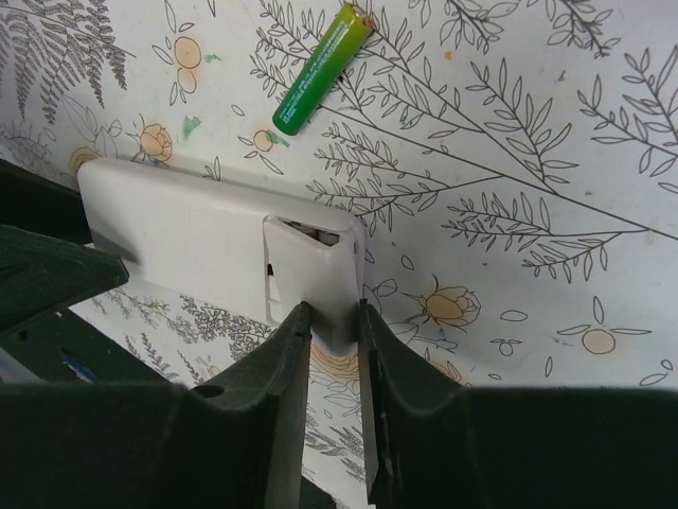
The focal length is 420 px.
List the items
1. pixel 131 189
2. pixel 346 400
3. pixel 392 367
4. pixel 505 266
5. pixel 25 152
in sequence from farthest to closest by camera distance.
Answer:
pixel 25 152 > pixel 346 400 > pixel 131 189 > pixel 505 266 > pixel 392 367

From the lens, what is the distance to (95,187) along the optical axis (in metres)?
0.178

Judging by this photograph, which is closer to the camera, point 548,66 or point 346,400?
point 548,66

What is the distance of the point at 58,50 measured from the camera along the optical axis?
0.183m

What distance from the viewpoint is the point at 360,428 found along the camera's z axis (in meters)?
0.198

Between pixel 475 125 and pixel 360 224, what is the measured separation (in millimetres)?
49

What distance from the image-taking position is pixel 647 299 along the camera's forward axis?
0.117 metres

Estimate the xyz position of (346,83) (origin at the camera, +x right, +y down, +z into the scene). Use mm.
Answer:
(2, -55, 130)

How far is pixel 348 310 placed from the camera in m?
0.146

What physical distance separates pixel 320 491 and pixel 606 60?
244mm

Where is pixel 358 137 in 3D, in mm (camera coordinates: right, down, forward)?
(6, -40, 136)

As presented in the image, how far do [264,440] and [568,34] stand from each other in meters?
0.112

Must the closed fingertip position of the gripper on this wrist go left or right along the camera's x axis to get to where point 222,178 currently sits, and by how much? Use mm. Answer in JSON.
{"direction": "left", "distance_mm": 46}

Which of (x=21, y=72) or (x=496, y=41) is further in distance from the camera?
(x=21, y=72)

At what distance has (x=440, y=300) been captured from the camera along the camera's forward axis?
0.486 ft

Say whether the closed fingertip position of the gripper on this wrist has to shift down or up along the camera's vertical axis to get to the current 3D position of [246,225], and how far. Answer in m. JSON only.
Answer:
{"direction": "up", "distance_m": 0.031}

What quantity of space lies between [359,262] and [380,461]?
0.273ft

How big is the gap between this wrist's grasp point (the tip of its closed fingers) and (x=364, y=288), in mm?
18

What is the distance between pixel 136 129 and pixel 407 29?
12.7cm

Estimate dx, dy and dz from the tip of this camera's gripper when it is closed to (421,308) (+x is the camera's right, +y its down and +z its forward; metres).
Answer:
(0.031, -0.001, 0.004)

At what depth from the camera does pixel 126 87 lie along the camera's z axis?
17.4 cm

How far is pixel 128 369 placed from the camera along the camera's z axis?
286 millimetres

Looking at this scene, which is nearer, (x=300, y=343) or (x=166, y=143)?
(x=300, y=343)

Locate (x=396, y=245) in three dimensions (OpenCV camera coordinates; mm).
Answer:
(20, -5, 147)

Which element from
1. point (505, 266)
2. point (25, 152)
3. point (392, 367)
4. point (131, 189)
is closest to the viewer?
point (392, 367)

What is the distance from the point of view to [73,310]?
0.284 meters

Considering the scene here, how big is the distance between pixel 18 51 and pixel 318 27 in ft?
0.534
